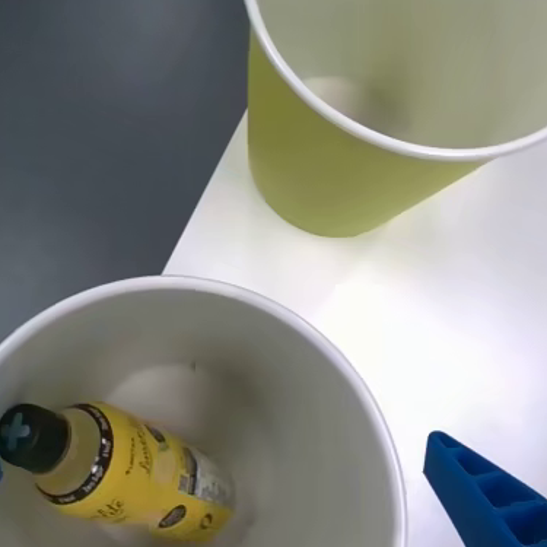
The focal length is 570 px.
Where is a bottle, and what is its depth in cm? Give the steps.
Position in the image: (110, 464)
Opposite edges: (102, 519), (127, 412)
Apparent span = sqrt((127 - 102)^2 + (519 - 412)^2) = 110 px
True span: about 5.6 cm
Distance = focal length * true span / apparent span = 570 * 5.6 / 110 = 29.0 cm
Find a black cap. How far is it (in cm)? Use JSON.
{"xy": [32, 438], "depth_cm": 24.4}
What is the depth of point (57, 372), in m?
0.311
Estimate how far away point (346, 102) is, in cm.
52.8
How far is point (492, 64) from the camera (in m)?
0.388
